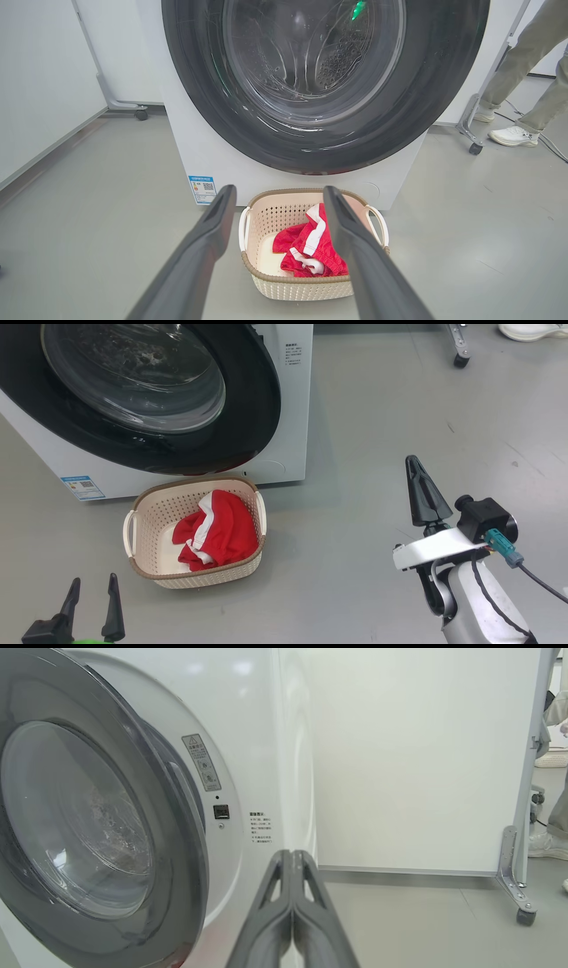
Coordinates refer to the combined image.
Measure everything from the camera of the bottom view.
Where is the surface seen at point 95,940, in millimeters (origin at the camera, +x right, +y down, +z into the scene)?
(-288, 203, 475)

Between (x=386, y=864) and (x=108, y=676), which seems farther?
(x=386, y=864)

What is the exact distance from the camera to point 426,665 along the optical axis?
827mm

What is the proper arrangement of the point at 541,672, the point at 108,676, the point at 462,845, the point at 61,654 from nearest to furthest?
the point at 61,654
the point at 108,676
the point at 541,672
the point at 462,845

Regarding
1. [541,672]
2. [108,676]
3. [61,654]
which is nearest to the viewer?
[61,654]

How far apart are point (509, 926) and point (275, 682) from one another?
2.974 feet

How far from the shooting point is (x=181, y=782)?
34.7cm

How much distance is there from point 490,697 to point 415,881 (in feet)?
1.95

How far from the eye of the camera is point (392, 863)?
1039 millimetres

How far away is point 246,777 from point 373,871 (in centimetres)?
77.9

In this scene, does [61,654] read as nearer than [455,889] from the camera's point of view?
Yes

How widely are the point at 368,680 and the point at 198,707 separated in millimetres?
606

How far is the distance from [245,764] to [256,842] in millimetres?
104

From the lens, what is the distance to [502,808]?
91.1 cm

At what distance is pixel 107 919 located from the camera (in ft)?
1.57

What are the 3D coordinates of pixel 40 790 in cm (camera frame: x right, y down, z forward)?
(-38.7, -2.8, 50.7)

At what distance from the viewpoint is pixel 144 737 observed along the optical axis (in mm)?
323

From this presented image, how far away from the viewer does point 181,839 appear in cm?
33.0

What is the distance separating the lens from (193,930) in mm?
361

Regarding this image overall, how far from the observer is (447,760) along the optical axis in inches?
35.24

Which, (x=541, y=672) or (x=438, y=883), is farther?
(x=438, y=883)

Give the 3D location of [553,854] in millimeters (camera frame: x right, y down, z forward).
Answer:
(1004, 172, 1191)

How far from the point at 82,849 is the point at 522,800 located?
3.485ft
